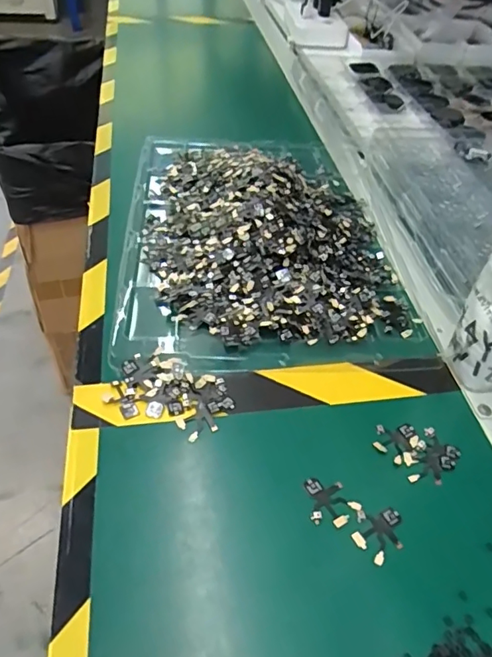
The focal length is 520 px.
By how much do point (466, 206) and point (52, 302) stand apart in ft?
2.849

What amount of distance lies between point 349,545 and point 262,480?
0.067 m

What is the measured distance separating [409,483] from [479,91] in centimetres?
75.4

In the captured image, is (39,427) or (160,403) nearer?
(160,403)

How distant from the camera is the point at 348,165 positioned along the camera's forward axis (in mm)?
667

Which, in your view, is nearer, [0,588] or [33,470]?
[0,588]

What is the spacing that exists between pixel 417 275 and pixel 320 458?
22.9cm

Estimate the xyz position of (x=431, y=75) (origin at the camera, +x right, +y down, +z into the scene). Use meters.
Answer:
(0.316, -0.431, 0.879)

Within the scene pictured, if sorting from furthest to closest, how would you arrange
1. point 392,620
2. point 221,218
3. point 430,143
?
point 430,143, point 221,218, point 392,620

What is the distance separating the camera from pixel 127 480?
33.8 centimetres

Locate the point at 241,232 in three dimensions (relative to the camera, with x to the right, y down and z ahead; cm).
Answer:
(-0.4, -9.2, 49.7)

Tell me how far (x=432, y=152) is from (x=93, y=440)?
0.515 m

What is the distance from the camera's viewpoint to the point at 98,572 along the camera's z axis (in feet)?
0.978

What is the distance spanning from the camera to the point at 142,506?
1.075 feet

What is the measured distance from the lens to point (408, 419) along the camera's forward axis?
0.387 meters

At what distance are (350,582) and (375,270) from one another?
295 millimetres

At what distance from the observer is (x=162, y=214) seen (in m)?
0.551

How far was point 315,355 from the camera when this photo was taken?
422 millimetres

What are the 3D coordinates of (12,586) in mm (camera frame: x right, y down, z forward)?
(-461, 510, 1019)

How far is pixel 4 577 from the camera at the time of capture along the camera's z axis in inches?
40.25

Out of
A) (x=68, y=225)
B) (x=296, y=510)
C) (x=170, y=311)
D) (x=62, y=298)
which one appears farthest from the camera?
(x=62, y=298)

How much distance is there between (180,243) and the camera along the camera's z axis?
1.666ft

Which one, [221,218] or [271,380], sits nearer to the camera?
[271,380]
